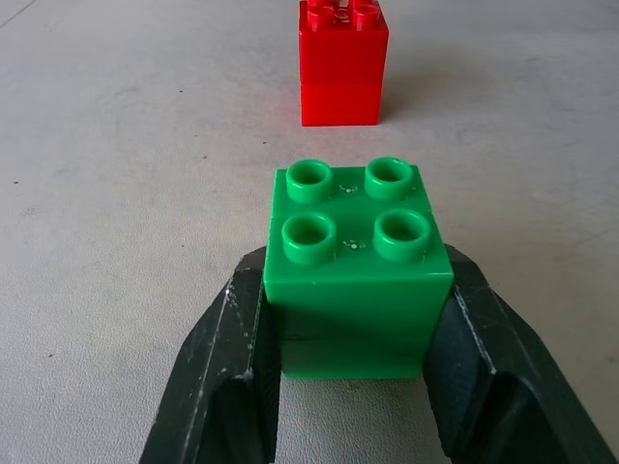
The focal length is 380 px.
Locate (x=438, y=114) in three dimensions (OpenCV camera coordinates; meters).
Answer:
(0.055, -0.050, 0.162)

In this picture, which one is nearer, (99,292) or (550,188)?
(99,292)

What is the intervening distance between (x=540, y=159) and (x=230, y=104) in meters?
0.129

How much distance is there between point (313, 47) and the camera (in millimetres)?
134

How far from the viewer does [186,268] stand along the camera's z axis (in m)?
0.114

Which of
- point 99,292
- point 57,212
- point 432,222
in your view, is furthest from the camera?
point 57,212

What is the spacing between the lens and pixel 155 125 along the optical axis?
0.162m

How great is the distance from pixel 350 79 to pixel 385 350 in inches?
4.04

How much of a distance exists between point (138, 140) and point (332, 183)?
4.30 inches

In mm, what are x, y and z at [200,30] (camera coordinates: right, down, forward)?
(-64, -119, 222)

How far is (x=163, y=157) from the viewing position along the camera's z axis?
0.488 feet

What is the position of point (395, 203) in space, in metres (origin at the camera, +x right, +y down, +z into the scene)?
(0.018, -0.006, 0.079)

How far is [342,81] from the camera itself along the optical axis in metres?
0.144

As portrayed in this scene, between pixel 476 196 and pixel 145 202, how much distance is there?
11.4 cm

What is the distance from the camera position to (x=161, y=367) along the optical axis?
3.67 inches

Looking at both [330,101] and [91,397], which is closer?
[91,397]

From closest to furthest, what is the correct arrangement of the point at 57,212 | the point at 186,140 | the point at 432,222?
the point at 432,222 < the point at 57,212 < the point at 186,140

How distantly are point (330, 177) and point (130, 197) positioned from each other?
8.7 cm

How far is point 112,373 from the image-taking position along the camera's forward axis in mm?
93

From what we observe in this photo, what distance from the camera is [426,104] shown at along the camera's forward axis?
167 mm

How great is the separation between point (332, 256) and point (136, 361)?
0.200 feet

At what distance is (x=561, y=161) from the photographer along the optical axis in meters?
0.140
